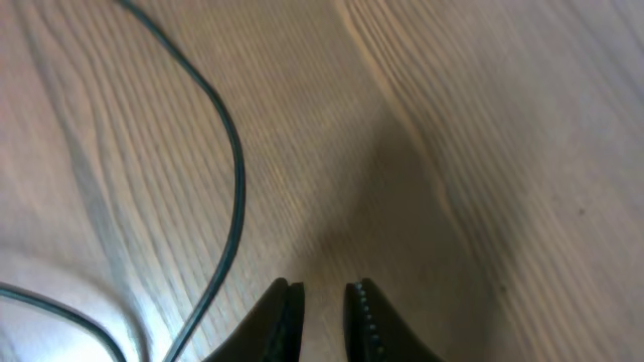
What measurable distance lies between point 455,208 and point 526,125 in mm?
100

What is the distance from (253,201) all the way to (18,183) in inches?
4.79

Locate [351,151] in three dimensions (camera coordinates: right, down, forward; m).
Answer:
(0.018, -0.020, 0.218)

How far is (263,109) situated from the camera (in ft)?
0.69

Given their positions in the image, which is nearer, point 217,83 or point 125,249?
point 125,249

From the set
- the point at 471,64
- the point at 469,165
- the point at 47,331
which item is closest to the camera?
the point at 47,331

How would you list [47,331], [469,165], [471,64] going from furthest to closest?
1. [471,64]
2. [469,165]
3. [47,331]

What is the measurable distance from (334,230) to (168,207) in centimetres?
9.7

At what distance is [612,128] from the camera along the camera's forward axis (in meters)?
0.28

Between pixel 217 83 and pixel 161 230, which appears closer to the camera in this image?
pixel 161 230

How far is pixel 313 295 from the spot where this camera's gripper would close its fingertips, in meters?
0.10

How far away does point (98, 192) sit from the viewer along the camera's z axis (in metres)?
0.18

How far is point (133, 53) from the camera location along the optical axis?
7.92 inches

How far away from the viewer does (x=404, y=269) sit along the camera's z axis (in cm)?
20.7

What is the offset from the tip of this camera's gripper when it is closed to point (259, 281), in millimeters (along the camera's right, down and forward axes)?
(-36, 23, 91)

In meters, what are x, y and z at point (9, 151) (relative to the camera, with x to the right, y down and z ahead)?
(-0.168, -0.016, 0.173)

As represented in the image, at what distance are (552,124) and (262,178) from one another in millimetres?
238

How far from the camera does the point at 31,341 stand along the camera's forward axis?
0.15 metres

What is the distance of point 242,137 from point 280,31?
3.30 inches

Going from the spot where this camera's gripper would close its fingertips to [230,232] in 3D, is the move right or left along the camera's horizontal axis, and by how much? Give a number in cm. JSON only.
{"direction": "left", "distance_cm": 5.3}

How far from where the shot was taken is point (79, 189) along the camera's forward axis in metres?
0.18

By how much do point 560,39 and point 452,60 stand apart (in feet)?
0.40

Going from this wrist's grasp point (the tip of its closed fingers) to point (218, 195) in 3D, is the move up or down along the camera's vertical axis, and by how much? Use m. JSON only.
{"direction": "up", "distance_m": 0.025}

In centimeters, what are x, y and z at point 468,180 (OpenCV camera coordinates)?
(10.3, -0.1, 23.3)

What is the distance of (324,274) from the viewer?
7.67 inches

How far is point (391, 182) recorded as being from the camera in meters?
0.22

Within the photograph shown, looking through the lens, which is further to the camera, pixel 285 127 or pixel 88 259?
pixel 285 127
